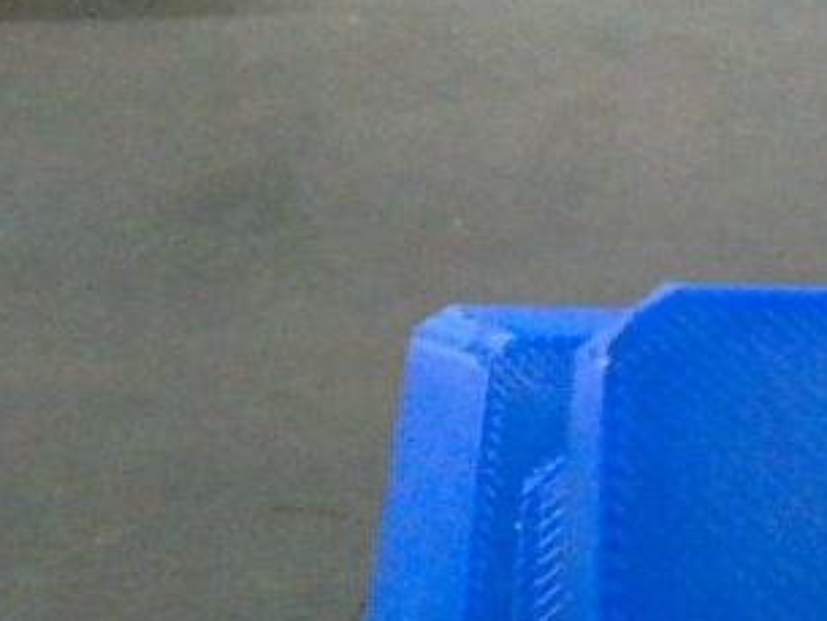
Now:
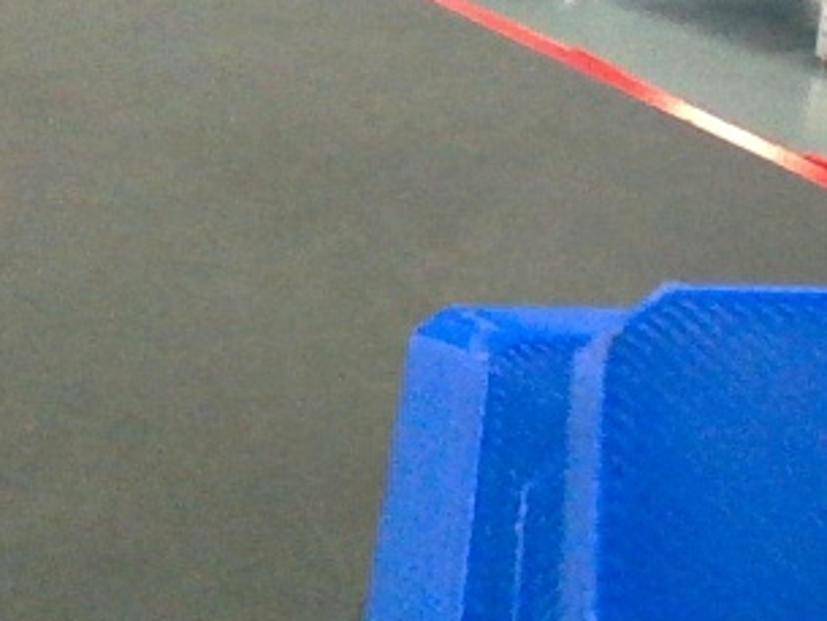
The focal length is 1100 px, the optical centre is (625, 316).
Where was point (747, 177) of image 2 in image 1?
out of view
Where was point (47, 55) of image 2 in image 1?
[693, 23]
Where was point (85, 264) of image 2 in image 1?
[769, 190]
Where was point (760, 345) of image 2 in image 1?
moved
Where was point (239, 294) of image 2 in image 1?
out of view
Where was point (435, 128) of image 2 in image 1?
out of view
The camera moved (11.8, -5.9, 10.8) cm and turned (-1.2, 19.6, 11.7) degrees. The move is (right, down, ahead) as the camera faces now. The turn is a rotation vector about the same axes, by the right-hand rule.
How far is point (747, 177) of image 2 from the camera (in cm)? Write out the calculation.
Match in image 1: out of view, so can't triangulate
Depth: about 71.2 cm
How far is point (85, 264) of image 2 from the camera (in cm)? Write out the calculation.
Match in image 1: (769, 190)
Lens distortion: small
Without the rotation = (769, 190) rotated by (1.2, -19.6, -11.7) degrees = (359, 176)
Parallax in x = 359 - 85 = 274 px
Pixels from centre = 359 - 625 = -266 px
Depth = (focal length * move right - pixels from centre * move ahead) / parallax = (1100 * 11.8 - (-266) * 10.8) / 274 = (12980 - (-2872.8)) / 274 = 15852.8 / 274 = 57.9 cm
